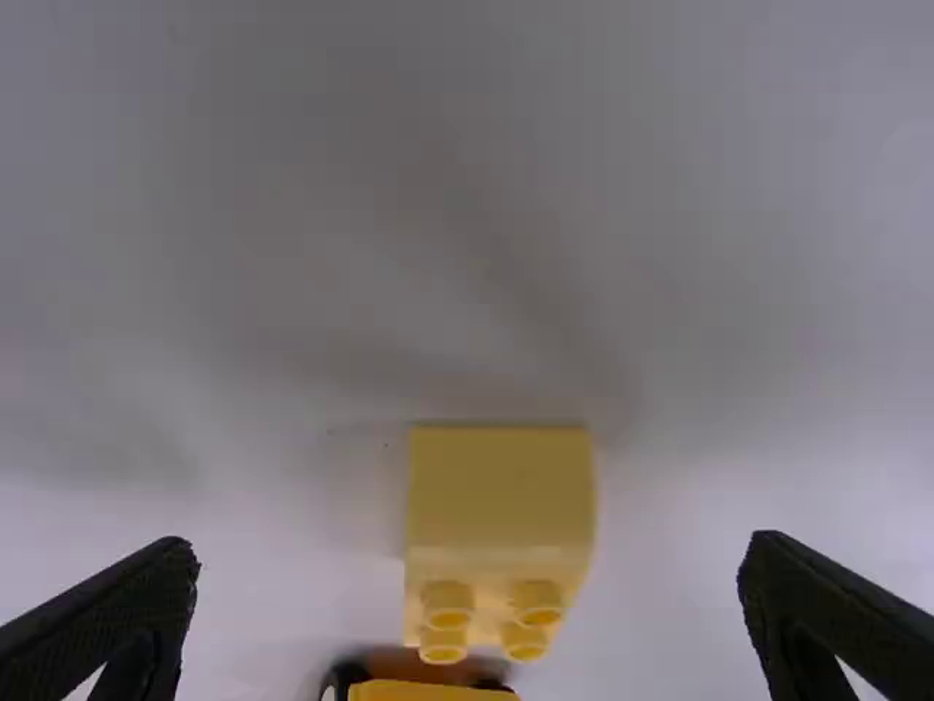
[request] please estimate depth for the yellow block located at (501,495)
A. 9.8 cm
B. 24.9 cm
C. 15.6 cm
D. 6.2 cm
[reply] A
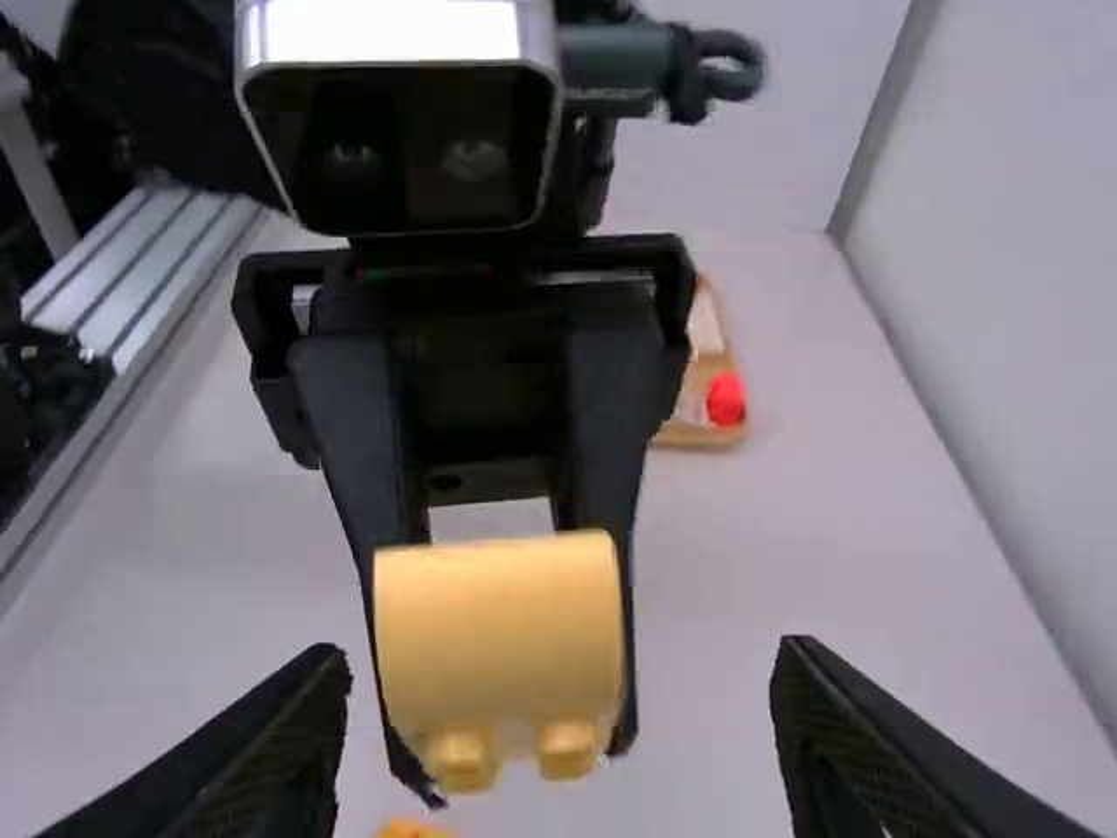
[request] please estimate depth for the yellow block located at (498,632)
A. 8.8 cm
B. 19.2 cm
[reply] A
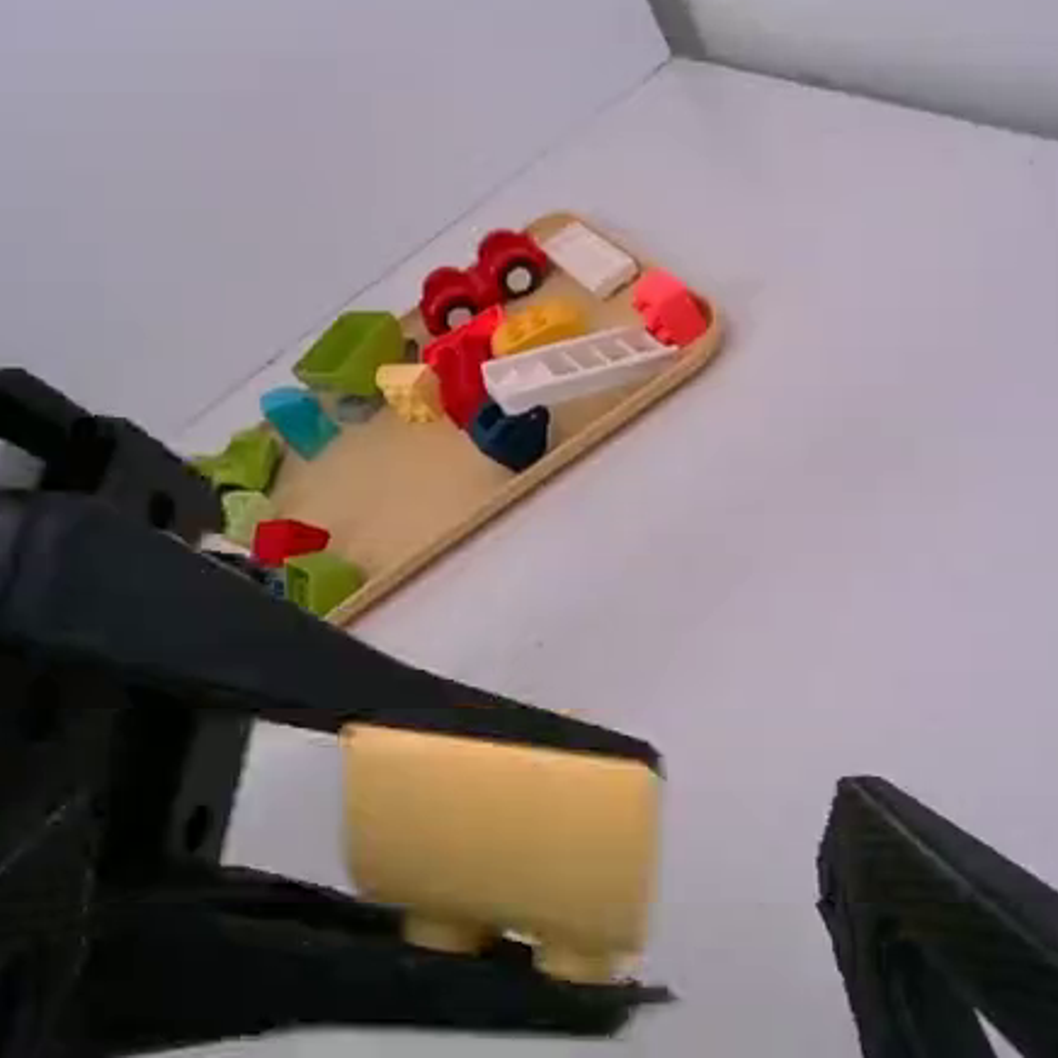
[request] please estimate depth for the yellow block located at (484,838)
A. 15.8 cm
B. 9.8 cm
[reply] B
